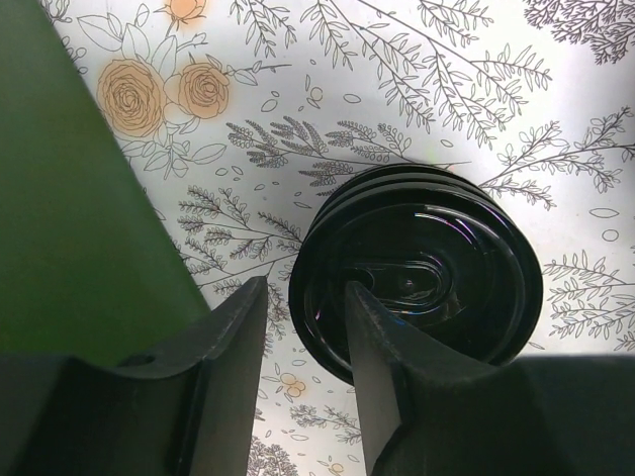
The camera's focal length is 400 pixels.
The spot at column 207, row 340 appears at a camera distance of 8.6 centimeters.
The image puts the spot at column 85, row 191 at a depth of 17.4 centimeters.
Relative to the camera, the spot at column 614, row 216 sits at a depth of 17.6 centimeters.
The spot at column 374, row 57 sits 17.4 centimeters from the camera.
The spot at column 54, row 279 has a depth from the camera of 14.3 centimeters.
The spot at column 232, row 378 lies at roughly 8.6 centimeters from the camera.
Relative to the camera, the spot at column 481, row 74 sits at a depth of 16.8 centimeters.
